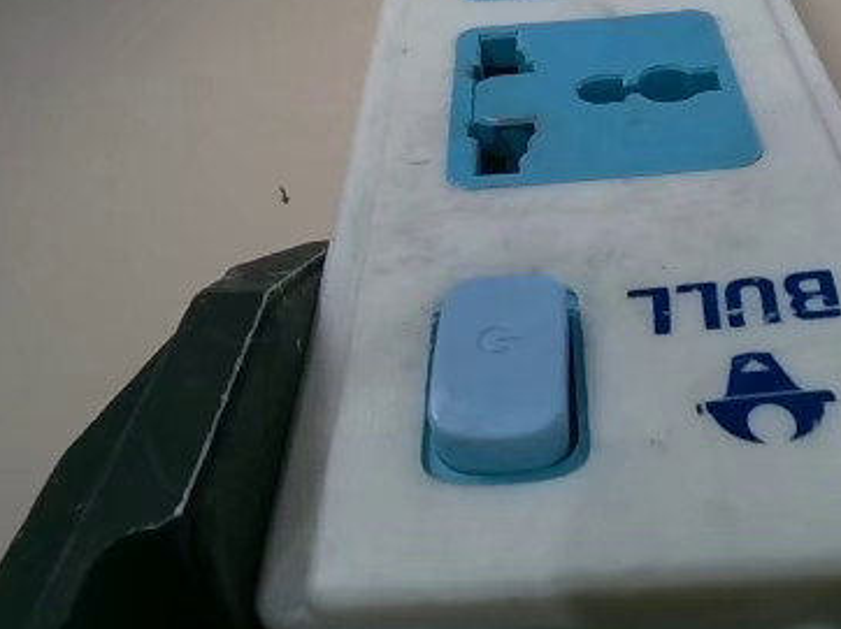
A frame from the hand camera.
<question>If a laser pointer's dot moved from the power strip to the pale blue switch on a screen displaying this picture, would it travel right or left?</question>
<answer>left</answer>
<question>From the camera's viewpoint, would 'go right of the pale blue switch' be a good hint for finding the power strip?</question>
<answer>yes</answer>
